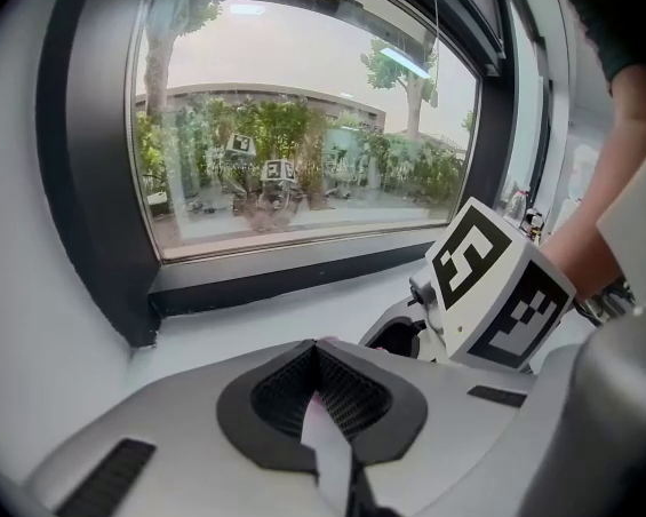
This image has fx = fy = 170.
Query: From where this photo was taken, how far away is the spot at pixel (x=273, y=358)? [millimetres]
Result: 77 mm, roughly.
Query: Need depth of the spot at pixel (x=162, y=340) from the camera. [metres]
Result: About 0.168 m from the camera.
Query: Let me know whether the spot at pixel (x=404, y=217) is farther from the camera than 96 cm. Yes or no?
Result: No
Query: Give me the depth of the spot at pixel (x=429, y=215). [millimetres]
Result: It's roughly 511 mm from the lens.
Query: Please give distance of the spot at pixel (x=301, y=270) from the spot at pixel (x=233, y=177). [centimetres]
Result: They're about 18.3 cm apart.
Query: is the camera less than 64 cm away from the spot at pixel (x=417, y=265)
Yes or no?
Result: Yes
